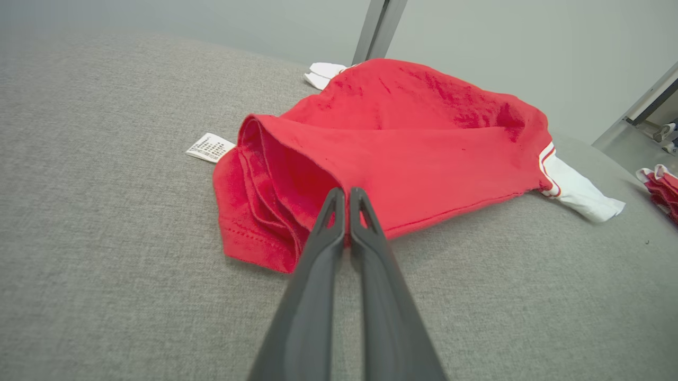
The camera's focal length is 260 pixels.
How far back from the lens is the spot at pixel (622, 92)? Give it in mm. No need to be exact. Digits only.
823
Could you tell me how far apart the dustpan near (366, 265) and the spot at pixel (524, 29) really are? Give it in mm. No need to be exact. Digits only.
Not in this picture.
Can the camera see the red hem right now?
Yep.
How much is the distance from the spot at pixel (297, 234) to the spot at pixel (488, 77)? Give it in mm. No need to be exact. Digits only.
807
